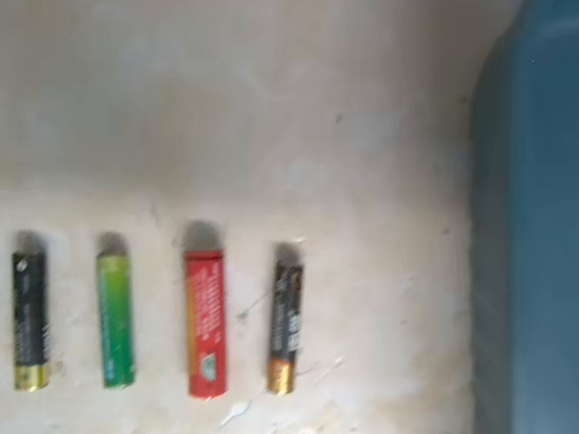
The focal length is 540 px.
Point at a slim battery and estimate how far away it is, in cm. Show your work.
Location: (201, 261)
Edges: (204, 251), (208, 397)
Apparent size = √((208 - 204)² + (397 - 251)²) = 146 px
Physical size ≈ 4.6 cm
Distance from the camera = focal length × physical size / apparent size = 540 × 4.6 / 146 = 17.0 cm
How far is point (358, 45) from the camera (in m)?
0.19
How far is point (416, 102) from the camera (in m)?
0.19
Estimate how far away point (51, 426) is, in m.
0.19
